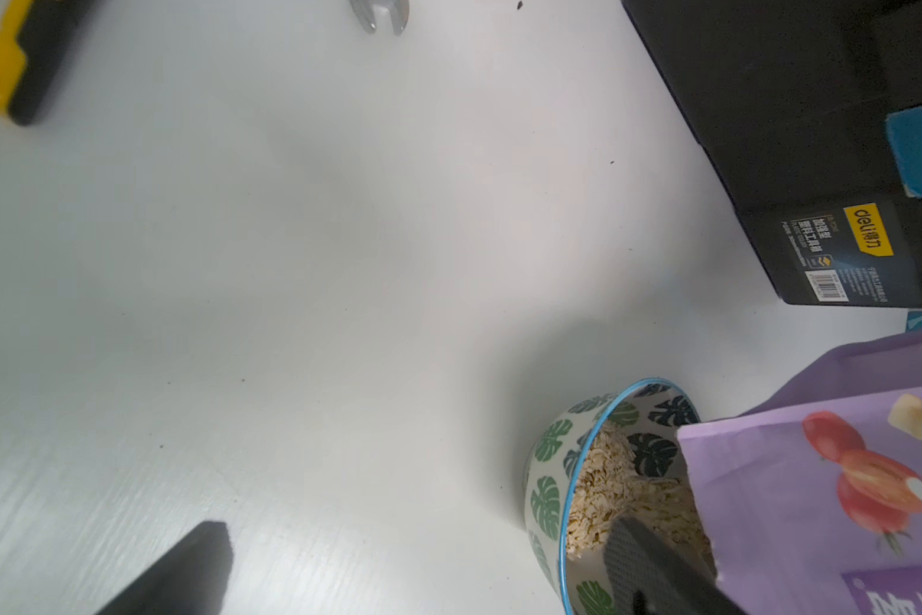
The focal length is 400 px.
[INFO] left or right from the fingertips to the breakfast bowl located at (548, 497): right
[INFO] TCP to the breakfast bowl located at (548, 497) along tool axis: 63 mm
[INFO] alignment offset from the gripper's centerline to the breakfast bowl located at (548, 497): 60 mm right, 64 mm down
